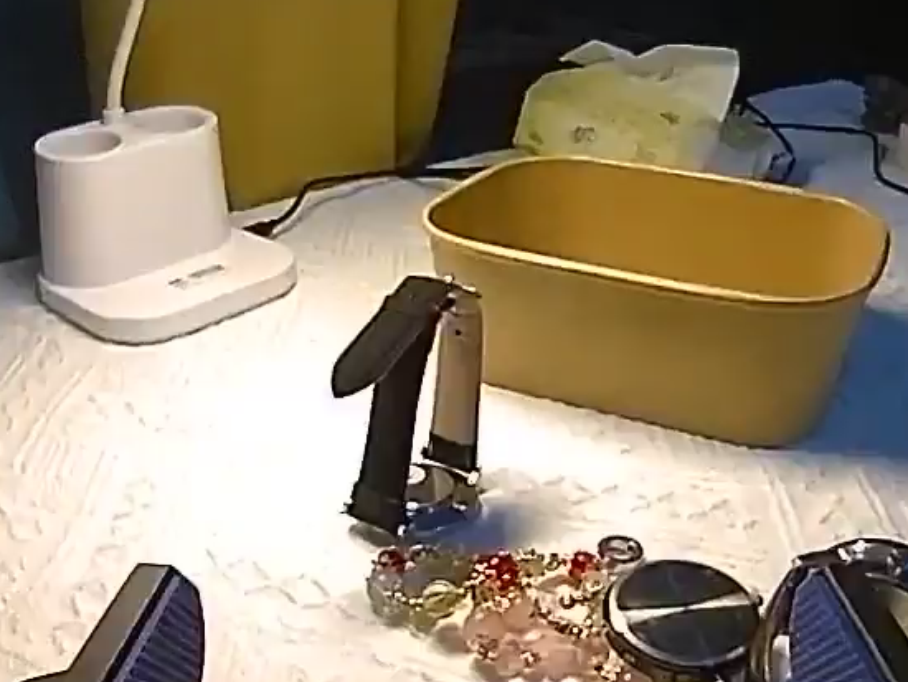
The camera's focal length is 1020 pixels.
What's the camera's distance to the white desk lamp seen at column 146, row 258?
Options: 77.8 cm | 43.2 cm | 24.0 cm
43.2 cm
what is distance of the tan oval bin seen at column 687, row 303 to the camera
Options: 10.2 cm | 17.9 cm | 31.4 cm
31.4 cm
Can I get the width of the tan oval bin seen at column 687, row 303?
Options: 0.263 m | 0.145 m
0.145 m
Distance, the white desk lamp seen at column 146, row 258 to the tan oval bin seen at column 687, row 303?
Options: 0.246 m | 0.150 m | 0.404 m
0.246 m
